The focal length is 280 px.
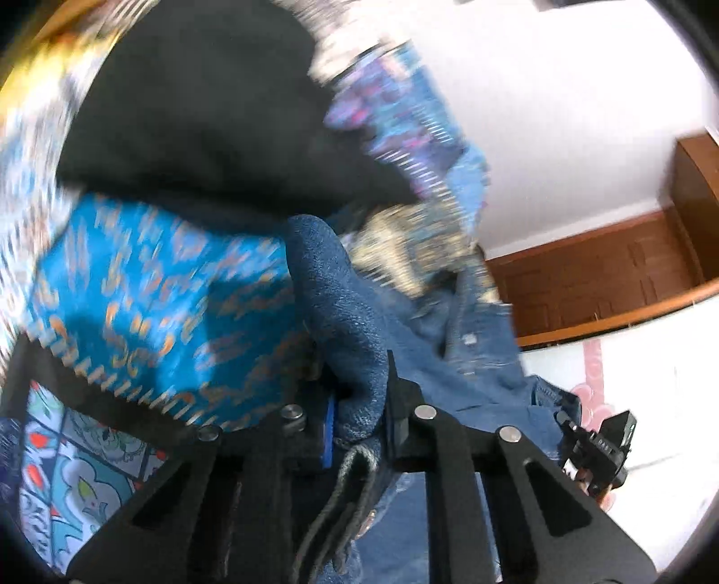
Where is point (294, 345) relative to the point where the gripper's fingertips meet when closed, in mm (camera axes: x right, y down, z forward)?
(-48, 6, 63)

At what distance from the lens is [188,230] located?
173 mm

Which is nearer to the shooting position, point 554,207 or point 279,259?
point 279,259

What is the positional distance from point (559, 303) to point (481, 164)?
156.4 cm

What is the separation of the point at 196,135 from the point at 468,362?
0.317 metres

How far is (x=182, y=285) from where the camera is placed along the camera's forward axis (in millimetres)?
163

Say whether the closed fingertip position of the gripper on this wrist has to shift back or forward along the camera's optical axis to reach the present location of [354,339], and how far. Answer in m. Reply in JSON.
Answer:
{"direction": "back", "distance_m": 0.042}

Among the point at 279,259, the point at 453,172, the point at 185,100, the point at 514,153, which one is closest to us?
the point at 185,100

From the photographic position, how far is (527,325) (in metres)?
1.765

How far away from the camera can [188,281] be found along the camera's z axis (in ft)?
0.546

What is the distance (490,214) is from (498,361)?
1829 millimetres

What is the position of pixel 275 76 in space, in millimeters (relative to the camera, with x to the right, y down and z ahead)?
(-73, -181, 174)

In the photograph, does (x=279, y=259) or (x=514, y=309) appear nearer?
(x=279, y=259)

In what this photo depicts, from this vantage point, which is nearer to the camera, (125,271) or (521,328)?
(125,271)

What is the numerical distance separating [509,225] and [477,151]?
59.92 inches

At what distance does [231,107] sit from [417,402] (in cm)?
17.1

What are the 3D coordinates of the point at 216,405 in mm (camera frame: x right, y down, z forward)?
(-98, 79, 156)

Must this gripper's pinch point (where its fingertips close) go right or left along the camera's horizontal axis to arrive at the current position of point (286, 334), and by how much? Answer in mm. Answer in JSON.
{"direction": "left", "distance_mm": 54}

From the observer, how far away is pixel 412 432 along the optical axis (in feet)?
0.243

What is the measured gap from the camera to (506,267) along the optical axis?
2065mm

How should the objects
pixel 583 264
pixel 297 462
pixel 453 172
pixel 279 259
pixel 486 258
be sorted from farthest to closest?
pixel 486 258
pixel 583 264
pixel 453 172
pixel 279 259
pixel 297 462

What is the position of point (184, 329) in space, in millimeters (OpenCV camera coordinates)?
(-117, 26, 156)

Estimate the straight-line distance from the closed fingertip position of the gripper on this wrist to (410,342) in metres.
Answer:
0.121

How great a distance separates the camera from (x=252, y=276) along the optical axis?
20.4cm

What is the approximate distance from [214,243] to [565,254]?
2298mm

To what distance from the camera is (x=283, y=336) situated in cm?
19.4

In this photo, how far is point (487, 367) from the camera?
1.008ft
